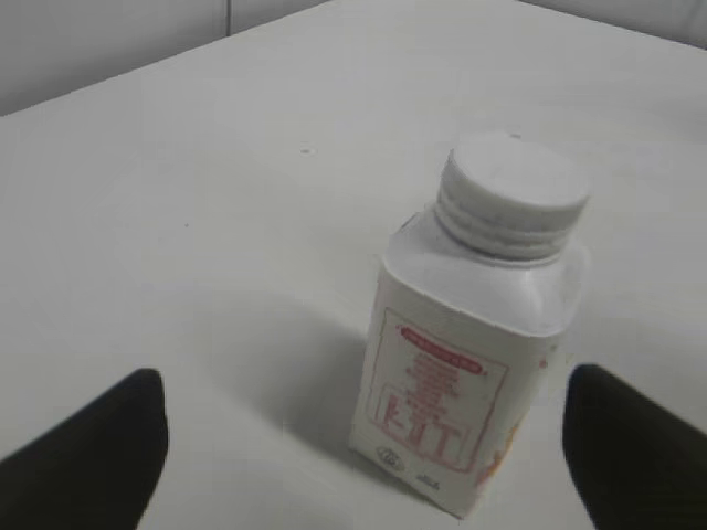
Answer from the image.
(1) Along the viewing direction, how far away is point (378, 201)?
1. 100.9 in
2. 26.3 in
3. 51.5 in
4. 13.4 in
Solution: 4
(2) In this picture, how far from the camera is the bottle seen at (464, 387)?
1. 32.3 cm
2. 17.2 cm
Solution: 2
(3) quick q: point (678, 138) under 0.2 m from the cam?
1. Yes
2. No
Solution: 2
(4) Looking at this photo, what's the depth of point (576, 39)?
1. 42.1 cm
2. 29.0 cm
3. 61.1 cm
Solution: 3
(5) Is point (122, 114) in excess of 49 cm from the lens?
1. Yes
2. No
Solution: 2
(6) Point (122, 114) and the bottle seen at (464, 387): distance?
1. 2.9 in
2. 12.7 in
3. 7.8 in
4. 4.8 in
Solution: 2
